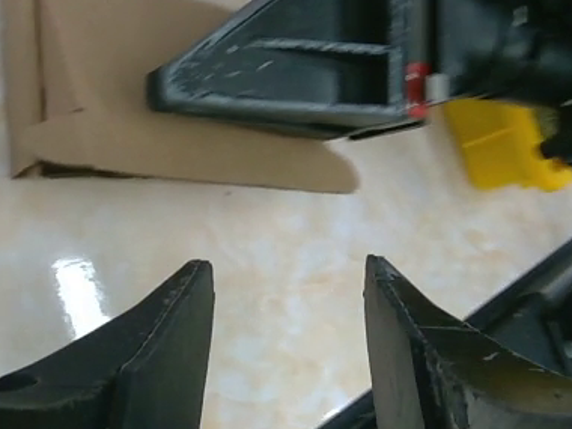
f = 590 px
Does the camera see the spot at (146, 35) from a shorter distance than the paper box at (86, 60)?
No.
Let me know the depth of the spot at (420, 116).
About 8.1 inches.
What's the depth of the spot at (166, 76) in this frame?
About 7.2 inches.
